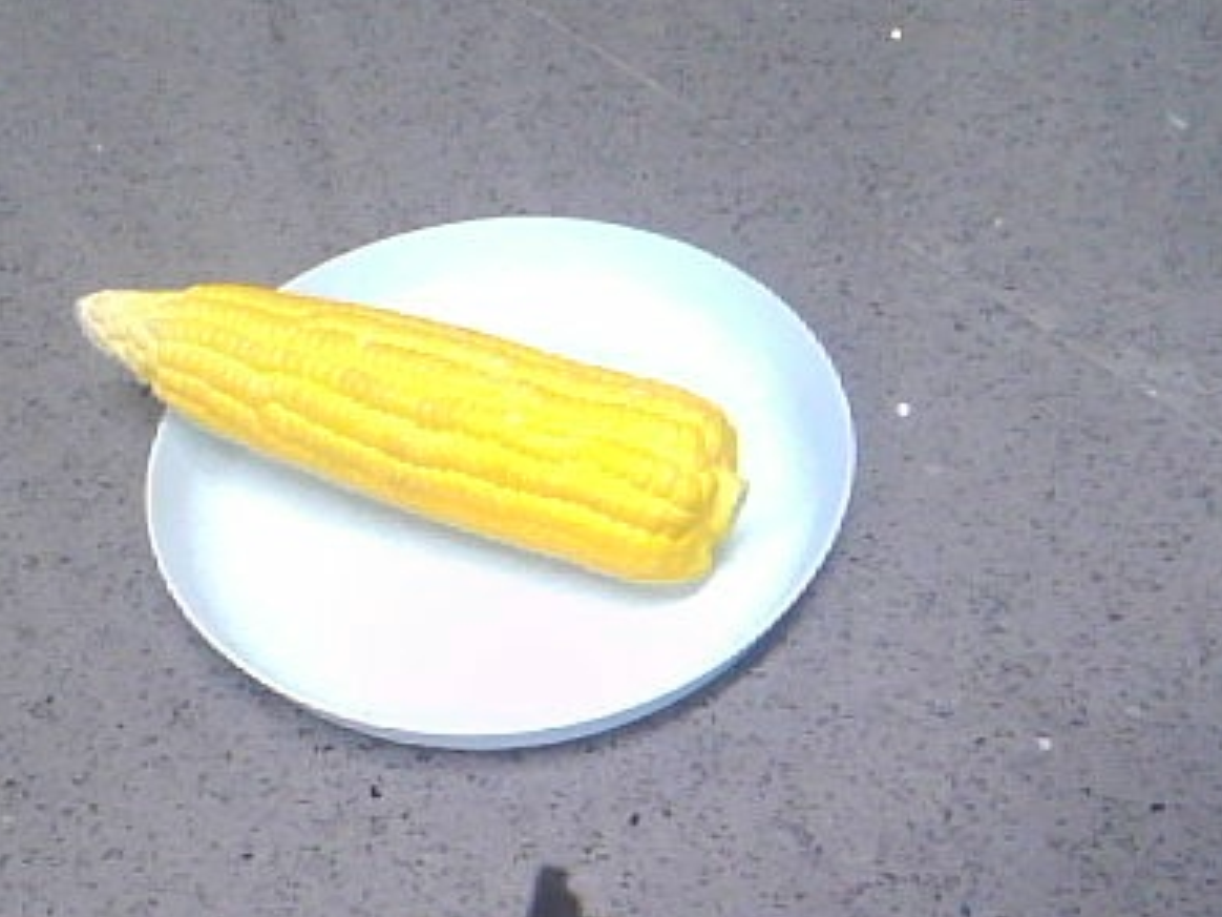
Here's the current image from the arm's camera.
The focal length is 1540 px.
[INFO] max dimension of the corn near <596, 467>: 18.1 centimetres
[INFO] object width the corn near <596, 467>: 4.3 centimetres
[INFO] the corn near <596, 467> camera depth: 35.7 centimetres
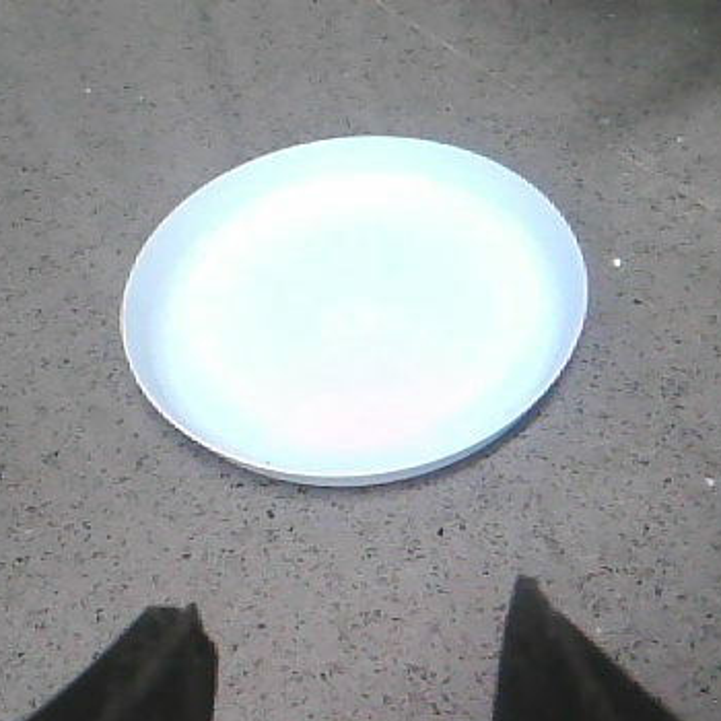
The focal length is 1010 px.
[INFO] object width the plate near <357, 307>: 18.0 centimetres
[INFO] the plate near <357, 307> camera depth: 41.2 centimetres
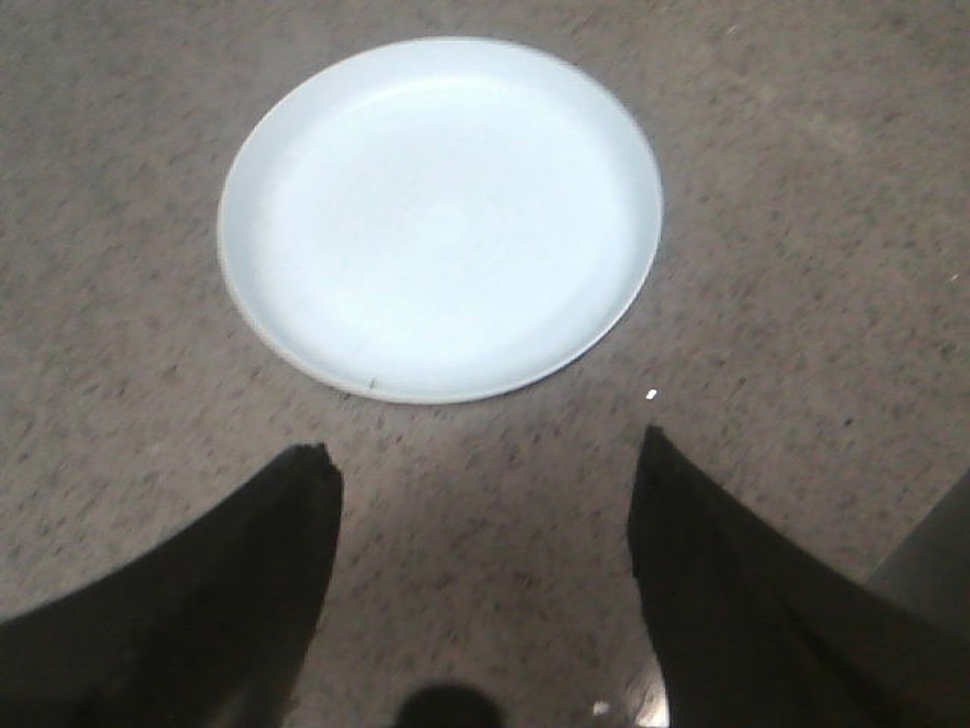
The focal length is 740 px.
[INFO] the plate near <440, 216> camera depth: 32.3 centimetres
